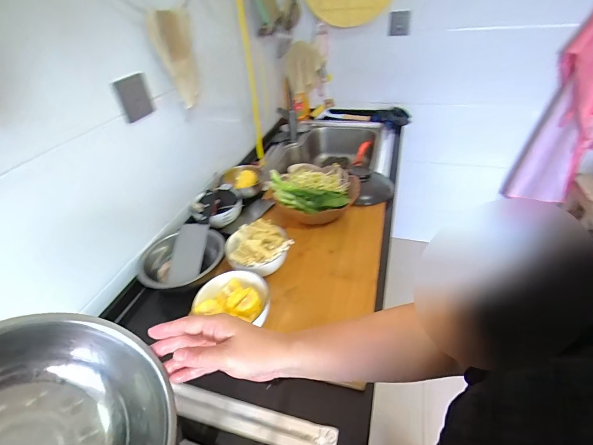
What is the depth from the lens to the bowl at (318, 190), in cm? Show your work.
Edge pixels: (265, 195), (358, 196)
Physical size parallel to the image plane: about 27.2 cm
Apparent size = sqrt((358 - 265)^2 + (196 - 195)^2) = 93 px
Focal length: about 310 px
Depth = focal length * physical size / apparent size = 310 * 27.2 / 93 = 90.7 cm
